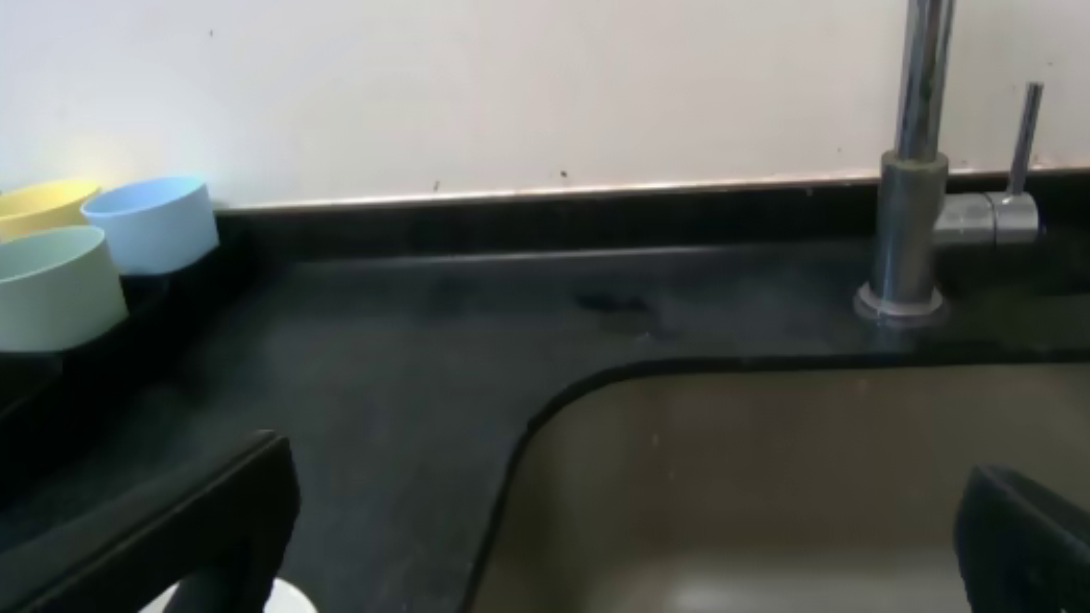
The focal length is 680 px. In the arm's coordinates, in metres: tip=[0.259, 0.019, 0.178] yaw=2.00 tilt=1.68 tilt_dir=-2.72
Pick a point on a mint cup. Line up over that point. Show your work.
Mint cup: pixel (42, 299)
Going straight down, the gripper lands: below the image
Error right in the image ≈ -0.347 m
Error up in the image ≈ 0.212 m
Image right, in the arm's axes = (cos(yaw), sin(yaw)) = (cos(2.00), sin(2.00)) = (-0.416, 0.909)
Image up, in the arm's axes = (-sin(yaw), cos(yaw)) = (-0.909, -0.416)
Move = error right × image right + error up × image up = -0.347 × (-0.416, 0.909) + 0.212 × (-0.909, -0.416) = (-0.048, -0.404) m
New position = tip + move = (0.259, 0.019) + (-0.048, -0.404) = (0.211, -0.385) m
Distance to move = √((-0.048)² + (-0.404)²) = 0.407 m
Lined up already (within 0.02 m)? 0.407 ≥ 0.02, so no
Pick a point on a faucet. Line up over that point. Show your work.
Faucet: pixel (924, 217)
Going straight down, the gripper lands: below the image
Error right in the image ≈ 0.135 m
Error up in the image ≈ 0.287 m
Image right, in the arm's axes = (cos(yaw), sin(yaw)) = (cos(2.00), sin(2.00)) = (-0.416, 0.909)
Image up, in the arm's axes = (-sin(yaw), cos(yaw)) = (-0.909, -0.416)
Move = error right × image right + error up × image up = 0.135 × (-0.416, 0.909) + 0.287 × (-0.909, -0.416) = (-0.317, 0.003) m
New position = tip + move = (0.259, 0.019) + (-0.317, 0.003) = (-0.058, 0.022) m
Distance to move = √((-0.317)² + 0.003²) = 0.317 m
Lined up already (within 0.02 m)? 0.317 ≥ 0.02, so no
